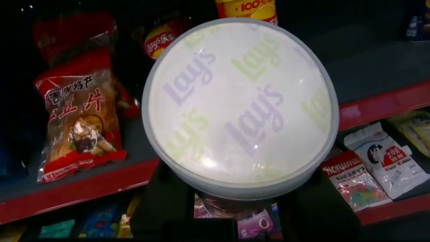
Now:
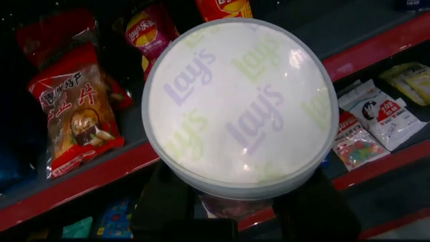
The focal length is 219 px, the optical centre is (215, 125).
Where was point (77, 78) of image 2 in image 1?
[87, 81]
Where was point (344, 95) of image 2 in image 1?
[350, 134]
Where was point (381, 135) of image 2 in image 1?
[385, 181]
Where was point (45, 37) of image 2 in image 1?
[61, 35]
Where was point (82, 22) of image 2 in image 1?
[102, 25]
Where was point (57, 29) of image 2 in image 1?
[75, 28]
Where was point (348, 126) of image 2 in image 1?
[352, 167]
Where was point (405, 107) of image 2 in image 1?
[411, 156]
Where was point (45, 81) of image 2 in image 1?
[53, 79]
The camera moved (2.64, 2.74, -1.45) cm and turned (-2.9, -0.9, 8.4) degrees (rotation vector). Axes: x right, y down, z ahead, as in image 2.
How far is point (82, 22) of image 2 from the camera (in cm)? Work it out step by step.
In image 1: (102, 25)
Lens distortion: small
Without the rotation = (102, 25) rotated by (2.9, 0.9, -8.4) degrees = (89, 30)
Disparity in y = 30 - 22 = 8 px, too small to triangulate
Estimated depth ≈ 52.5 cm
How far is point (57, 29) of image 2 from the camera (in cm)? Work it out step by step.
In image 1: (75, 28)
Lens distortion: small
Without the rotation = (75, 28) rotated by (2.9, 0.9, -8.4) degrees = (63, 37)
Disparity in y = 37 - 29 = 8 px, too small to triangulate
Estimated depth ≈ 51.8 cm
